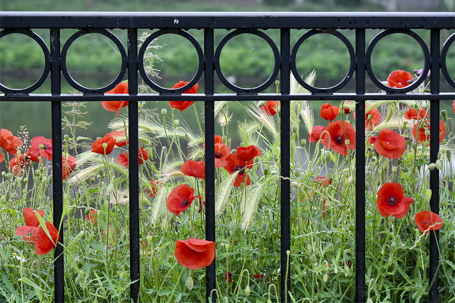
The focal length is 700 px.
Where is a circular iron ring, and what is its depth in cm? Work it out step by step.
Location: (239, 88)
Endpoints: (218, 44), (275, 78)
Apparent span = sqrt((275 - 218)^2 + (78 - 44)^2) = 66 px
True span ≈ 11.2 cm
Depth = focal length * true span / apparent span = 700 * 11.2 / 66 = 118.8 cm
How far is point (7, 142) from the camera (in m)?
1.331
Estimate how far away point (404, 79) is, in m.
1.311
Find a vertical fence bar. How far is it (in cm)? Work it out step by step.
Location: (360, 169)
Endpoints: (360, 28), (360, 301)
Apparent span = 301 - 28 = 273 px
True span ≈ 47.8 cm
Depth = focal length * true span / apparent span = 700 * 47.8 / 273 = 122.6 cm
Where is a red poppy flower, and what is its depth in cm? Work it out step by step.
Location: (194, 253)
Endpoints: (174, 252), (214, 253)
Apparent span = sqrt((214 - 174)^2 + (253 - 252)^2) = 40 px
True span ≈ 6.7 cm
Depth = focal length * true span / apparent span = 700 * 6.7 / 40 = 117.2 cm
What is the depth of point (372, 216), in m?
1.282
